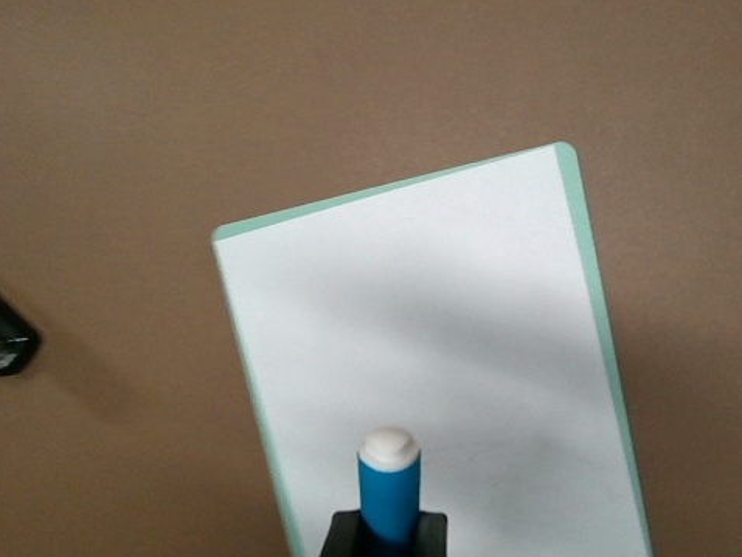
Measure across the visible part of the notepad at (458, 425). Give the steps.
Real size ≈ 22.4 cm
Edges: (268, 464), (623, 392)
Size in the image = √((623 − 268)² + (464 − 392)²) = 362 px
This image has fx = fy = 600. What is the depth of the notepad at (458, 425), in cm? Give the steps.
Distance = focal length × real size / size in the image = 600 × 22.4 / 362 = 37.1 cm
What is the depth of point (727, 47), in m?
0.319
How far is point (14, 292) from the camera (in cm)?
39.6
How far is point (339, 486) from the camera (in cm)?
37.8
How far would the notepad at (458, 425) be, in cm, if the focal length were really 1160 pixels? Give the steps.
Distance = focal length × real size / size in the image = 1160 × 22.4 / 362 = 71.8 cm
